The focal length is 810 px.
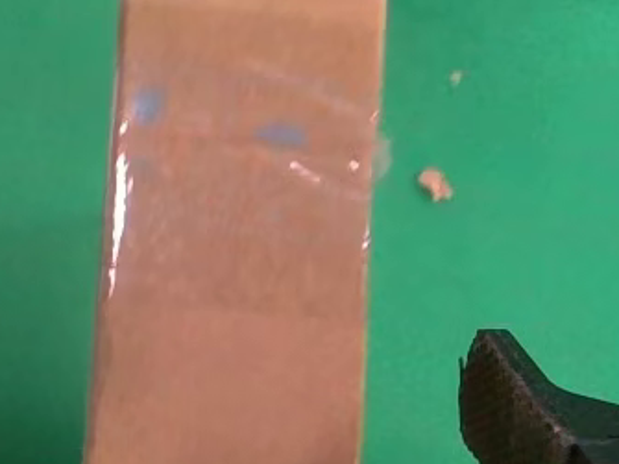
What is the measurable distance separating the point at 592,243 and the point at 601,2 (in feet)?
0.47

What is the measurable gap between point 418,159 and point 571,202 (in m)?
0.09

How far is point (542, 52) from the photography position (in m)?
0.51

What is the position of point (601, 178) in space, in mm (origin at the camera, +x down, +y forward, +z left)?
(-29, 495, -161)

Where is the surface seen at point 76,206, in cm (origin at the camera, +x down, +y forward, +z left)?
(-1.5, 43.5, 12.9)

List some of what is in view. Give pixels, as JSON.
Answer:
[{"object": "cardboard box", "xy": [235, 313]}]

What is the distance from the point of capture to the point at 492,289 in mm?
473

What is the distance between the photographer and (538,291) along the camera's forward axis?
0.48 metres

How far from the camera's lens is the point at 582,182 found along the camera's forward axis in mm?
493

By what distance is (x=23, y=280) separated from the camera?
0.42m

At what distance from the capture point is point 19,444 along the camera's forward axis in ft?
1.31

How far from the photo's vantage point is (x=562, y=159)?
0.49 m

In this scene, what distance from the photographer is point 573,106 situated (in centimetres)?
50.2

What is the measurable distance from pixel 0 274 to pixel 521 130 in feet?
1.00

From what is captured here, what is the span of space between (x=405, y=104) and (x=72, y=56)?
19.3 centimetres
